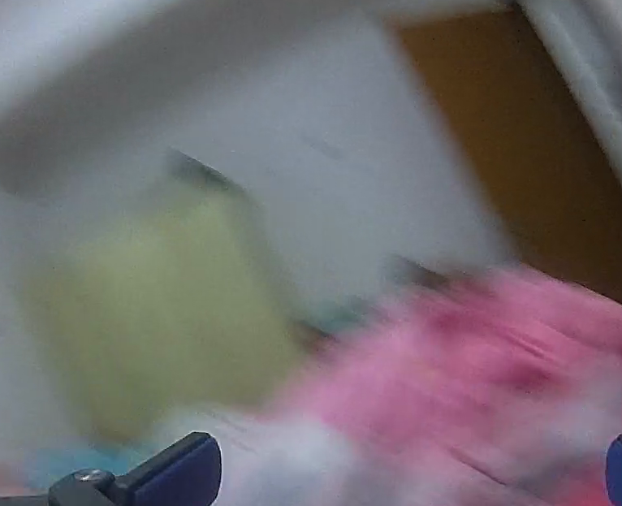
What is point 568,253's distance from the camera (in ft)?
8.39

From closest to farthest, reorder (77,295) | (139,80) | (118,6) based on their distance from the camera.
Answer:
1. (118,6)
2. (77,295)
3. (139,80)

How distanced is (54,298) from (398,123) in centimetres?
183.9

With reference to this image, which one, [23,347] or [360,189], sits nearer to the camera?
[23,347]

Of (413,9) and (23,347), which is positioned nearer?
(23,347)

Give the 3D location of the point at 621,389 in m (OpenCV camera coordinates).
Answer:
(0.562, 0.247, 0.986)

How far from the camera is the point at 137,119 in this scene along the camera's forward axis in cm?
300.2

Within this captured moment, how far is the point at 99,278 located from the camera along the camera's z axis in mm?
2611

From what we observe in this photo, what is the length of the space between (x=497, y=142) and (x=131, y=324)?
5.950 ft

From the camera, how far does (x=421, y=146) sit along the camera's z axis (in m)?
2.90

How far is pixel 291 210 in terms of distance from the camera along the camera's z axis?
292.4 centimetres

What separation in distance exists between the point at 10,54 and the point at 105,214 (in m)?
1.00

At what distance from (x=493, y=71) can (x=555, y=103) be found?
0.37 m

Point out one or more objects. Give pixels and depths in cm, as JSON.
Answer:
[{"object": "yellow-green wardrobe", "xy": [157, 320], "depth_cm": 257.3}]

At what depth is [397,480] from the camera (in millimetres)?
841

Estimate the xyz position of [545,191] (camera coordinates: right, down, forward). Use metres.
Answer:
(1.061, -0.295, 2.629)

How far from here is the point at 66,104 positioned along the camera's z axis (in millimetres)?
2863

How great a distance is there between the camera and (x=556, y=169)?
268.9 cm
